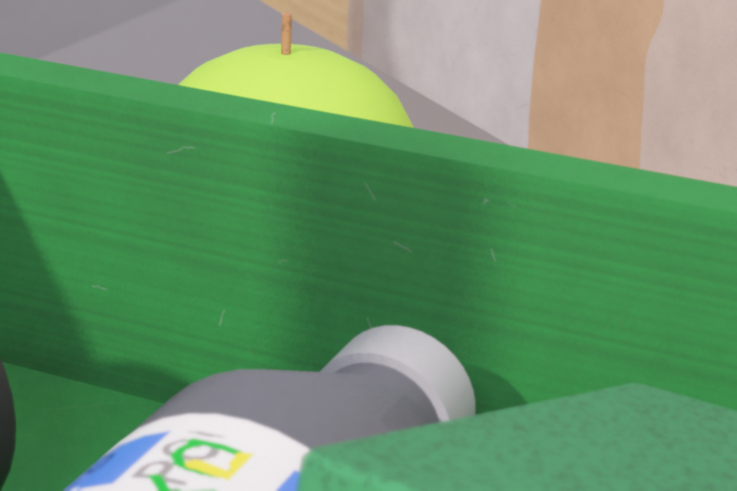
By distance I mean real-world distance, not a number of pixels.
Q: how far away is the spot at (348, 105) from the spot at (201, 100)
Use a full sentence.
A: The estimated distance from the spot at (348, 105) to the spot at (201, 100) is 6 cm.
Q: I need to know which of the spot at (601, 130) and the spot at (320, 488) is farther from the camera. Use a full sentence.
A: Looking at the spot at (601, 130) and the spot at (320, 488), the one further back is the spot at (601, 130).
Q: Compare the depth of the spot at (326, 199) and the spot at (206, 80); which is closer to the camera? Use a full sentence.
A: Depth-wise, of the spot at (326, 199) and the spot at (206, 80), the nearer is the spot at (326, 199).
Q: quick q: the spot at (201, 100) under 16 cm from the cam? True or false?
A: False.
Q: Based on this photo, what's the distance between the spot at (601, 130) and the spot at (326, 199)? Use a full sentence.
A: Measured in 3D, the distance from the spot at (601, 130) to the spot at (326, 199) is 47 cm.
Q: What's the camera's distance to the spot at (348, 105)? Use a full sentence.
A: Seen from the camera, the spot at (348, 105) lies at a depth of 41 cm.
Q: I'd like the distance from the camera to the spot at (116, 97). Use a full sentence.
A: The spot at (116, 97) lies at roughly 36 cm from the camera.
